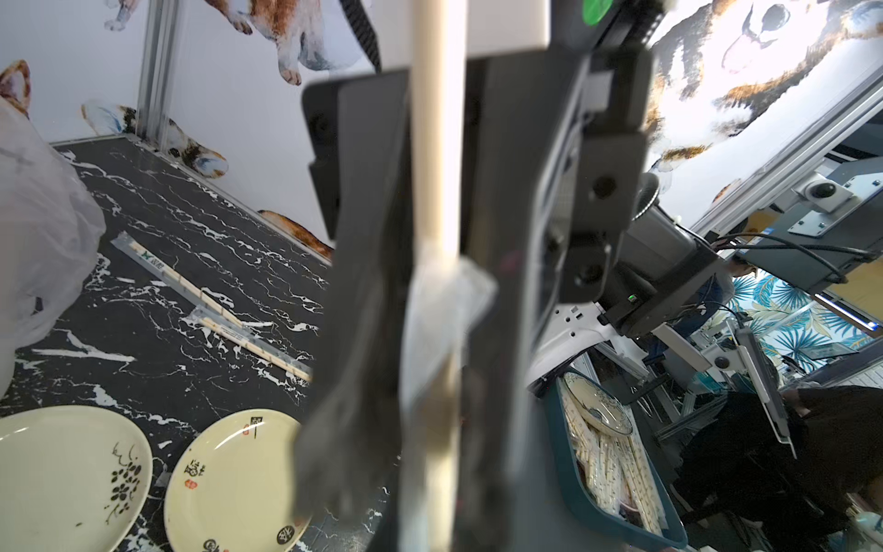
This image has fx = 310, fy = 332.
how far do my fingers have to go to hit the yellow plate located at (x=231, y=484), each way -> Left by 0.218m, down by 0.258m, forward by 0.139m
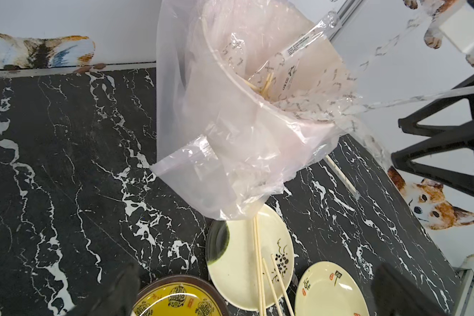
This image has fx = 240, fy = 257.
how far do my fingers have to go to hit the cream plate located at (x=331, y=310), each way -> Right by 0.122m, down by 0.328m, forward by 0.174m
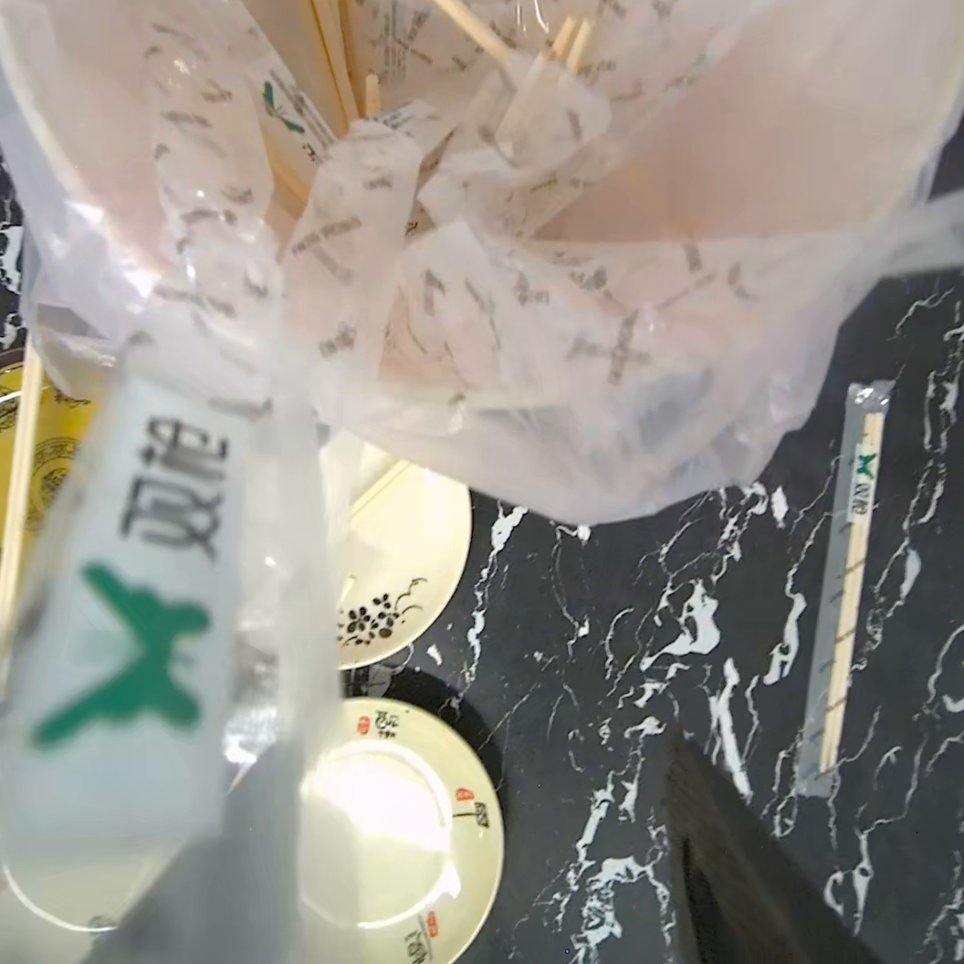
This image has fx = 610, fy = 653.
how far do my fingers have to go to hit the cream ceramic plate located at (x=404, y=834), each way -> Left by 0.052m, down by 0.261m, forward by 0.152m
